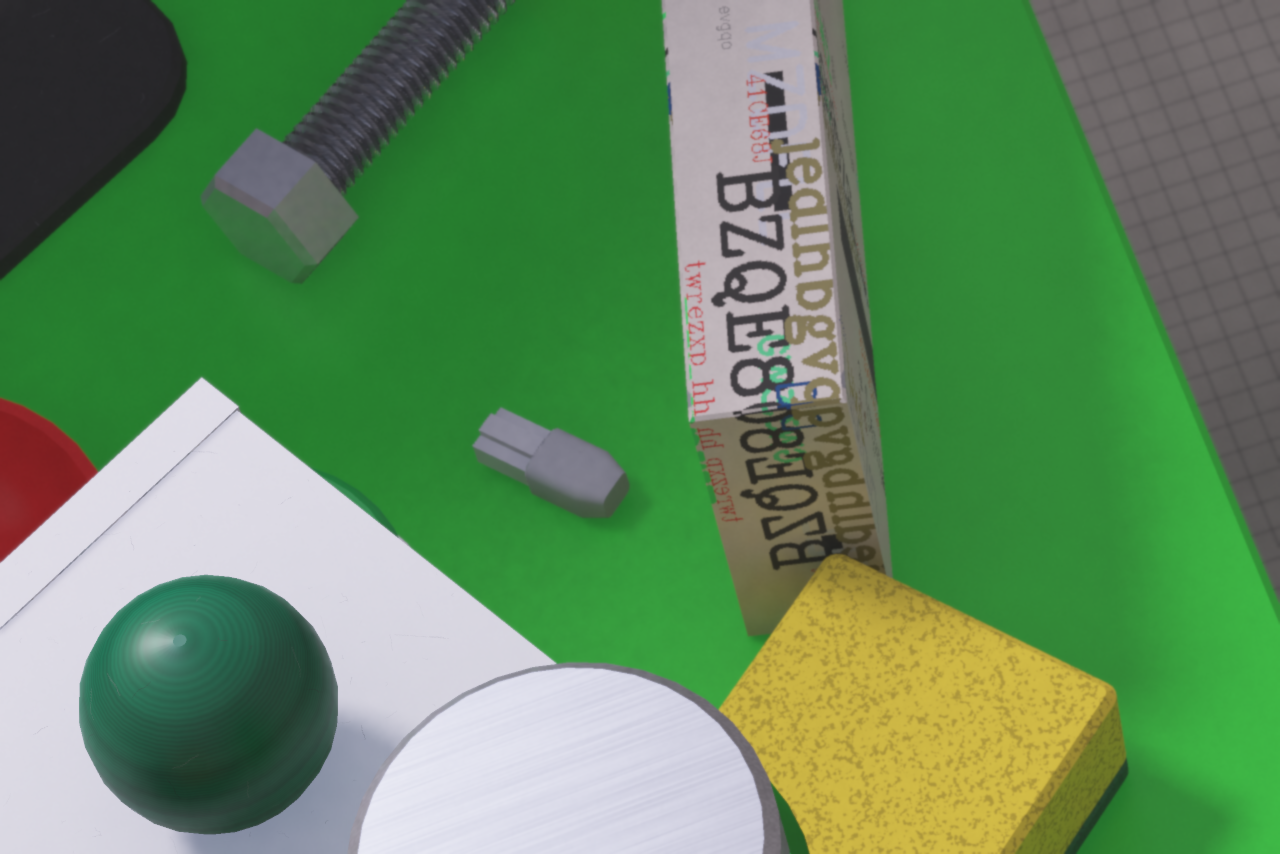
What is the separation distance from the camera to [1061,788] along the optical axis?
1136 millimetres

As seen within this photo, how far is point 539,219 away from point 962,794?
20.6 centimetres

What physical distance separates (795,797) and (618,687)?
41.9 centimetres

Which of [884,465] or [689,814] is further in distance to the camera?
[884,465]

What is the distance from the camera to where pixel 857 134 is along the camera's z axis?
1271mm

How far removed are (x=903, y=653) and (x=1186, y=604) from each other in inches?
2.91

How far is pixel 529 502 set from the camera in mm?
1231

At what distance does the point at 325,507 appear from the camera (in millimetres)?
878

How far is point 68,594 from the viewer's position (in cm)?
87.7

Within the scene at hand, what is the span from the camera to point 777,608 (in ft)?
3.916

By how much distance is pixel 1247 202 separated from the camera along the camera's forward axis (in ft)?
7.070

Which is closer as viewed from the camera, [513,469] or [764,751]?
[764,751]

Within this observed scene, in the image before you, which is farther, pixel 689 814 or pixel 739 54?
pixel 739 54

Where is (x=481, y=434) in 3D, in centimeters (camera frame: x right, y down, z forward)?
(-3.6, 0.2, 123.1)

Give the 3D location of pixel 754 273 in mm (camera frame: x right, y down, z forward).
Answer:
(24, -32, 1144)

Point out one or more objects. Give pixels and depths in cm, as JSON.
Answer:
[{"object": "bolt", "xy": [340, 138], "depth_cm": 126.6}, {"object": "ball", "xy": [208, 704], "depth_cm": 81.9}]

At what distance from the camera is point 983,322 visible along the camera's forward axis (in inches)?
48.75

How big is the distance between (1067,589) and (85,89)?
0.897 ft
